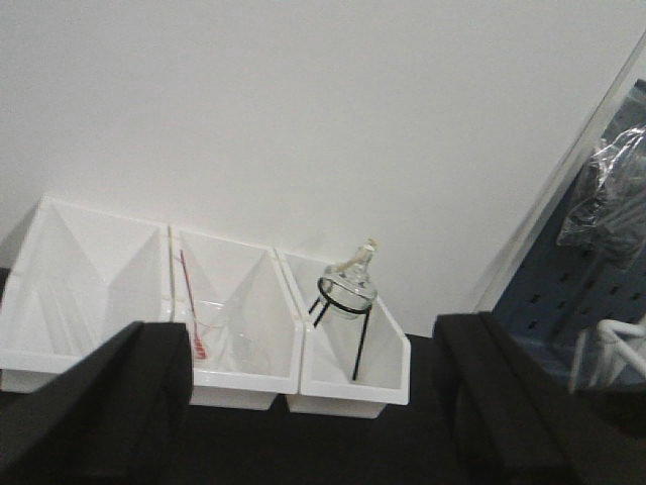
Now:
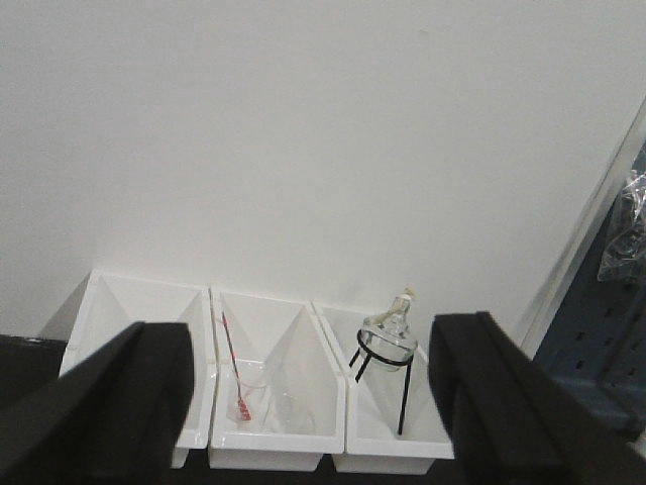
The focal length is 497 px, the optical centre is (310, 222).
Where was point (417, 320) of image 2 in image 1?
[378, 271]
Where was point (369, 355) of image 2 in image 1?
[329, 302]
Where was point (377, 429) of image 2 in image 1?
[331, 373]
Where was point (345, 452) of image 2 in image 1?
[299, 393]
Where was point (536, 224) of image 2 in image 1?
[504, 185]
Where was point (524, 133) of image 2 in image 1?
[502, 90]
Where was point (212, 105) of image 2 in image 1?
[180, 28]
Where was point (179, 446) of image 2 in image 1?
hidden
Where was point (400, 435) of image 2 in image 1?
[354, 380]
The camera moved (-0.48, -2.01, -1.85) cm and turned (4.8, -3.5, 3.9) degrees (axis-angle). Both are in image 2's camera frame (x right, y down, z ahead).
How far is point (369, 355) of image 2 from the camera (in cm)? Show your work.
In image 1: (329, 302)
Lens distortion: small
With the camera's turn undone = (329, 302) rotated by (-4.8, 3.5, -3.9) degrees = (367, 343)
Disparity in y = 343 − 355 = -12 px
Pixels from centre = 343 − 222 = 121 px
Depth = (focal length × move down − pixels from centre × move ahead) ÷ disparity = (497 × (-2.01) − 121 × (-1.85)) ÷ (-12) = (-998.97 − (-223.85)) ÷ (-12) = -775.12 ÷ (-12) = 64.6 cm
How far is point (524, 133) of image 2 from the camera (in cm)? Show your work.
In image 1: (502, 90)
Lens distortion: small
With the camera's turn undone = (502, 90) rotated by (-4.8, 3.5, -3.9) degrees = (525, 117)
Disparity in y = 117 − 133 = -16 px
Pixels from centre = 117 − 222 = -105 px
Depth = (focal length × move down − pixels from centre × move ahead) ÷ disparity = (497 × (-2.01) − (-105) × (-1.85)) ÷ (-16) = (-998.97 − 194.25) ÷ (-16) = -1193.22 ÷ (-16) = 74.6 cm
